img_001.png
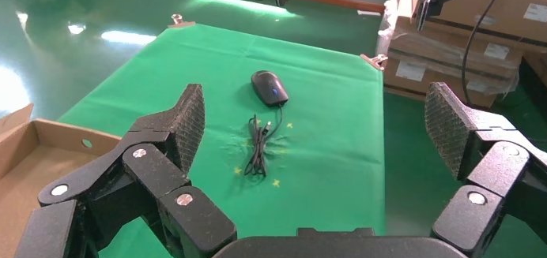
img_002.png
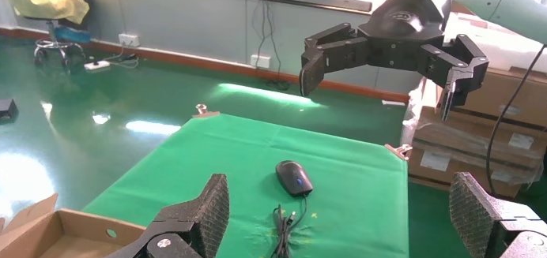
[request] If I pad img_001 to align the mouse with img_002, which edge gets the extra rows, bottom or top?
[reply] top
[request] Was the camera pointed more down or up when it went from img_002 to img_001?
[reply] down
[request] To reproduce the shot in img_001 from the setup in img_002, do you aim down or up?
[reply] down
